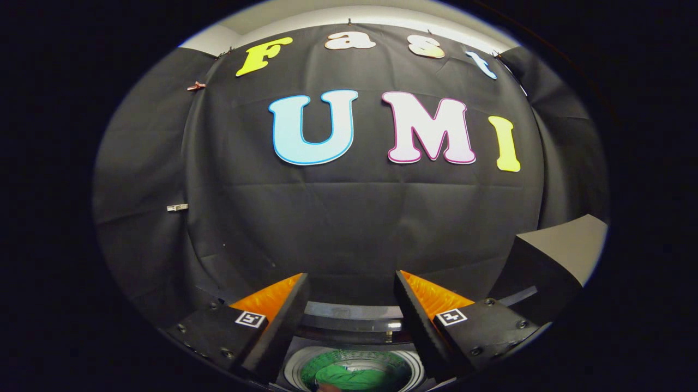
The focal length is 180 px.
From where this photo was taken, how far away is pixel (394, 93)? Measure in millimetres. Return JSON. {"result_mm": 518}
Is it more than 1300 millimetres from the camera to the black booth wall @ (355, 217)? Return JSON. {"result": false}
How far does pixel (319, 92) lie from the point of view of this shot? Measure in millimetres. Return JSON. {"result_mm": 516}
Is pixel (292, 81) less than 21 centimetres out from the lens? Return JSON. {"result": false}
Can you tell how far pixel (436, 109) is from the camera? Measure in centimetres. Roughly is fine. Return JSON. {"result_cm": 53}
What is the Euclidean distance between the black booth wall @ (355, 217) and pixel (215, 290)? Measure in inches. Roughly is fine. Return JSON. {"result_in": 35}
